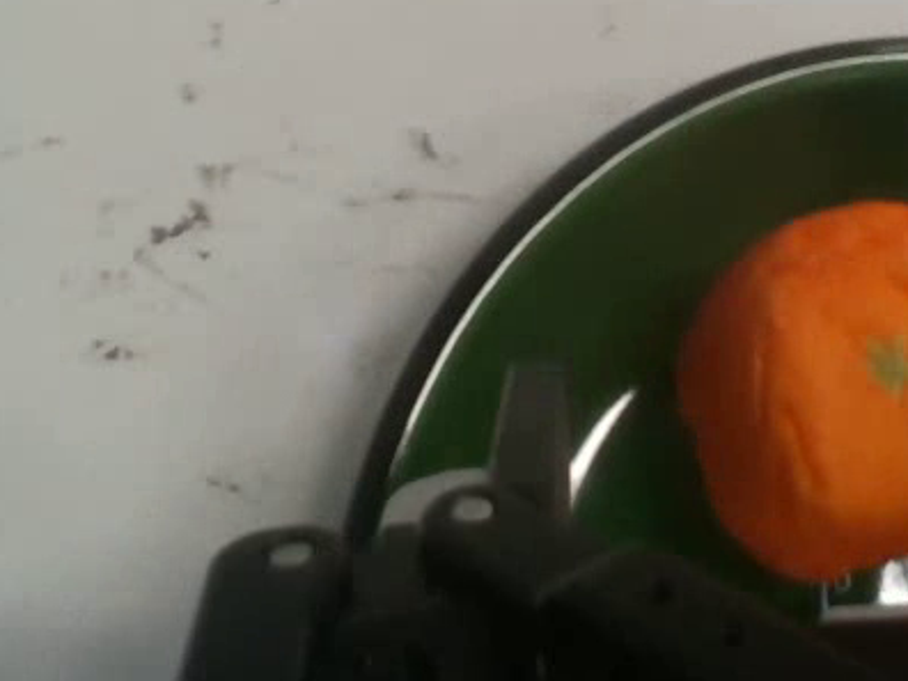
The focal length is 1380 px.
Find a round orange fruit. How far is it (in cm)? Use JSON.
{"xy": [865, 379], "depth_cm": 22.6}
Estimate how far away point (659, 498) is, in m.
0.260
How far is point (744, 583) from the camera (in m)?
0.257
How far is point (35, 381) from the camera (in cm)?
25.3
